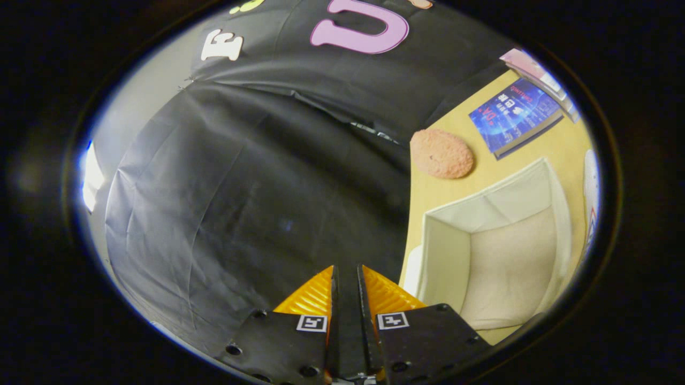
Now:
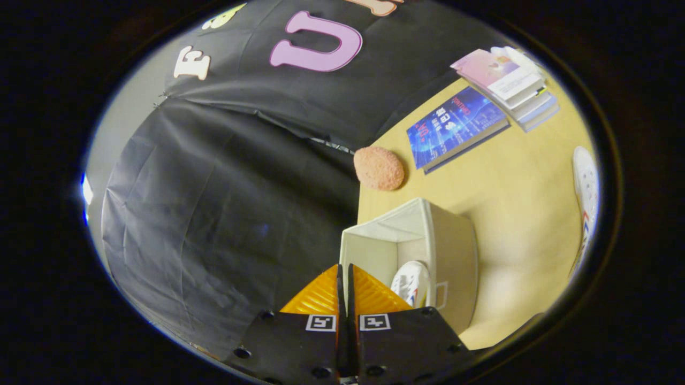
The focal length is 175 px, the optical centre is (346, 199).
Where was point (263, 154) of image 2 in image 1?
[300, 137]
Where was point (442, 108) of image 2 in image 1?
[503, 94]
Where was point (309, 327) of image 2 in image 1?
on the gripper
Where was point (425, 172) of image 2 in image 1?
[496, 157]
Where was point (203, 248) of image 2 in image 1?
[219, 240]
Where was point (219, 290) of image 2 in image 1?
[234, 290]
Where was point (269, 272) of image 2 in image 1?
[299, 273]
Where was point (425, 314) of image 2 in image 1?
on the gripper
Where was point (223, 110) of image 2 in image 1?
[257, 91]
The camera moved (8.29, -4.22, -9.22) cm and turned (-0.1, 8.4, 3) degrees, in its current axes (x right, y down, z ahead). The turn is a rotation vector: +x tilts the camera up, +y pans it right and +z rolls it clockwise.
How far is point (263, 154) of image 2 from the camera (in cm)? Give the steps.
Match in image 1: (300, 137)
Lens distortion: too large to triangulate
Depth ≈ 68.2 cm
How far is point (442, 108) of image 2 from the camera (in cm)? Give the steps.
Match in image 1: (503, 94)
Lens distortion: too large to triangulate
Depth ≈ 35.6 cm
